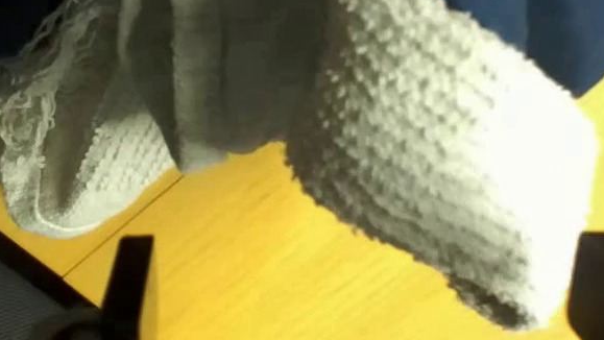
**Question:** What's the distance from my viewpoint to the surface at <359, 274> (m)?
**Answer:** Maybe 0.404 meters.

**Question:** I need to know: is the surface at <30, 124> nearer the camera than the surface at <562, 23> is?
**Answer:** No.

**Question:** How far does the surface at <5, 231> lie from the point of view of this shot (m)?
**Answer:** I'd estimate 0.346 meters.

**Question:** I'm trying to tell which is farther from the camera, the surface at <180, 179> or the surface at <486, 329>.
**Answer:** The surface at <486, 329>, it's more distant.

**Question:** The surface at <473, 70> is how far from the camera (m)?
**Answer:** The camera is 0.150 meters from the surface at <473, 70>.

